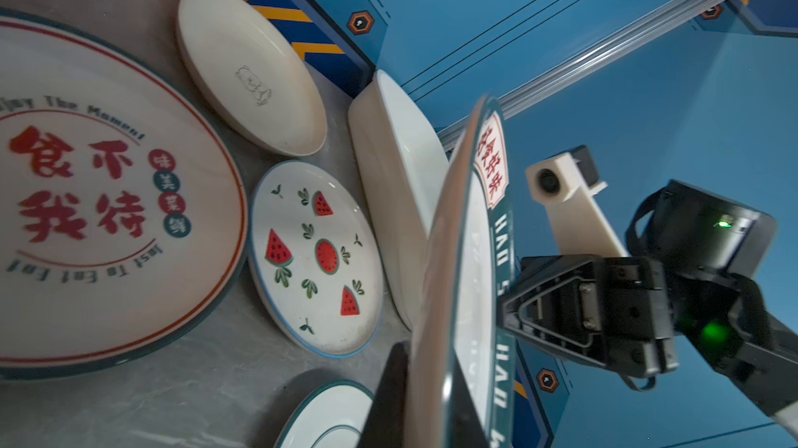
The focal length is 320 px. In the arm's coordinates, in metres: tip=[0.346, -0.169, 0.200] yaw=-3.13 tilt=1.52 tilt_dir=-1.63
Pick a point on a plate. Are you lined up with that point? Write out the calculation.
Plate: at (112, 210)
Going straight down, the gripper lands: below the picture
Error right in the picture ≈ -0.074 m
Error up in the picture ≈ 0.115 m
Picture right, in the arm's axes = (cos(yaw), sin(yaw)) = (cos(-3.13), sin(-3.13)) = (-1.000, -0.012)
Picture up, in the arm's axes = (-sin(yaw), cos(yaw)) = (0.012, -1.000)
Move = error right × picture right + error up × picture up = -0.074 × (-1.000, -0.012) + 0.115 × (0.012, -1.000) = (0.075, -0.114) m
New position = tip + move = (0.346, -0.169) + (0.075, -0.114) = (0.421, -0.283) m
Distance to move = √(0.075² + (-0.114)²) = 0.136 m
Lined up (within 0.02 m)? 0.136 ≥ 0.02, so no
